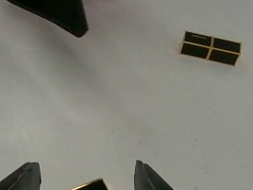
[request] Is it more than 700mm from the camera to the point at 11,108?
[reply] no
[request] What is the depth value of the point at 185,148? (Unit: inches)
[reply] Approximately 16.0in.
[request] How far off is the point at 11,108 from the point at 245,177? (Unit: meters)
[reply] About 0.270m apart.
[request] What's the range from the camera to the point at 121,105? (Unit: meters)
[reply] 0.436m or so.
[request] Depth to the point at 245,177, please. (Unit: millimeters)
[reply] The camera is 391mm from the point at 245,177.
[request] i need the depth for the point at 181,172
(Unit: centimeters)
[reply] About 38.7cm from the camera.
